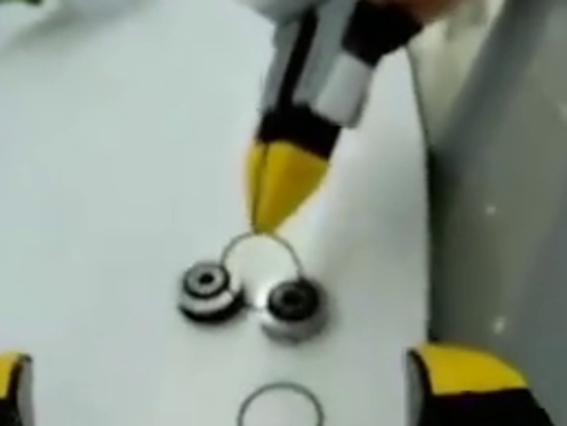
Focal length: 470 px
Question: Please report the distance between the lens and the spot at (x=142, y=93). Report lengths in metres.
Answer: 0.524 metres.

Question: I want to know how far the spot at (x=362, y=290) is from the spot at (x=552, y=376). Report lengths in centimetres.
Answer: 13.2 centimetres.

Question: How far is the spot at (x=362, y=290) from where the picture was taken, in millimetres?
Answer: 292 millimetres.

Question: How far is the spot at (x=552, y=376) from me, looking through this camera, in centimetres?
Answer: 20.4 centimetres.

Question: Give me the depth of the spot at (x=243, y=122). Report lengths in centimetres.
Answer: 44.9 centimetres.

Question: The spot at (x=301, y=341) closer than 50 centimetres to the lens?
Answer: Yes.

